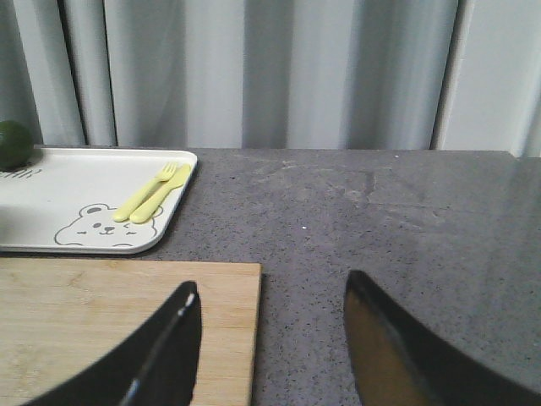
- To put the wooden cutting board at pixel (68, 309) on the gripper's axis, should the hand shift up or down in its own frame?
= down
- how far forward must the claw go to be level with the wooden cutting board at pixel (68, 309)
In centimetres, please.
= 20.1
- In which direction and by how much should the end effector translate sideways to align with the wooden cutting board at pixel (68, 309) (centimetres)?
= 17.4 left
